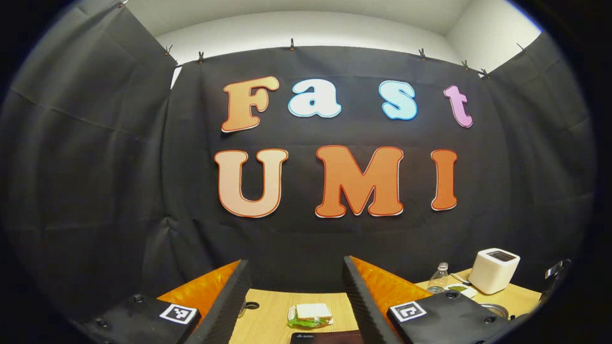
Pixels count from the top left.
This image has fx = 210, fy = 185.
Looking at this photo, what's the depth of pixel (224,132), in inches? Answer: About 32.2 inches from the camera.
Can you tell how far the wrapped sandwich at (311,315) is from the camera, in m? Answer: I'd estimate 0.462 metres.
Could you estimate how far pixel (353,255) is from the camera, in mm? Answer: Roughly 713 millimetres from the viewpoint.
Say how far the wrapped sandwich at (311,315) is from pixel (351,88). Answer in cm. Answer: I get 99.9 centimetres.
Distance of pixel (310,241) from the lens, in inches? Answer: Close to 28.7 inches.
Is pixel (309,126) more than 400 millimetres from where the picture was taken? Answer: yes
